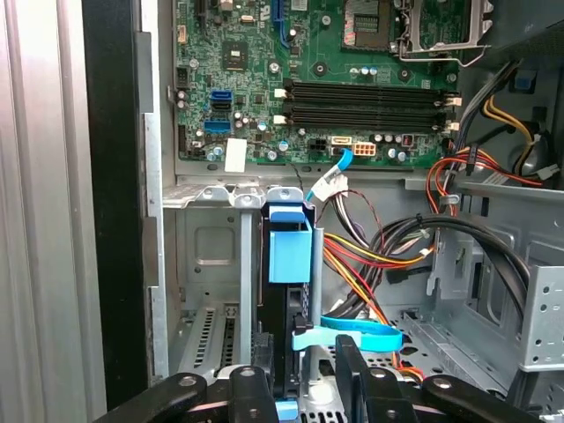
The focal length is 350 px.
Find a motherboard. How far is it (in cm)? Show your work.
Position in the image: (298, 81)
Endpoints: (174, 83), (456, 83)
Size in pixels = 456 - 174 = 282 px
True size ≈ 24.1 cm
Distance from the camera = focal length × true size / size in pixels = 350 × 24.1 / 282 = 29.9 cm
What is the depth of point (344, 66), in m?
0.295
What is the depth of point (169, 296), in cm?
27.1
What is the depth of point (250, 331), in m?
0.179
